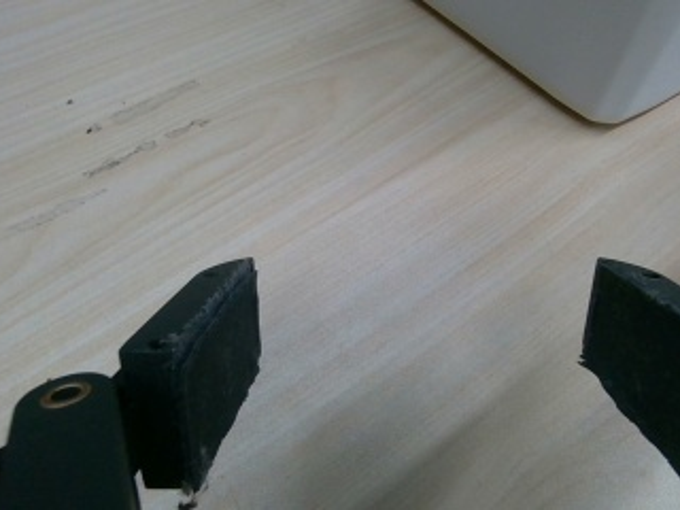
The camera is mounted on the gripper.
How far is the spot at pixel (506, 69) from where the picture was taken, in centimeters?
20.5
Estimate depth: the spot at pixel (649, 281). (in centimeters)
7.9
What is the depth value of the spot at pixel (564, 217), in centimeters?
16.0
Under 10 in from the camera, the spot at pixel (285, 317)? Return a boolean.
true
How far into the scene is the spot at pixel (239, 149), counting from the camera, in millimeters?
192
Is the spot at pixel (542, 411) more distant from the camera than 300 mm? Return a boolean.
false
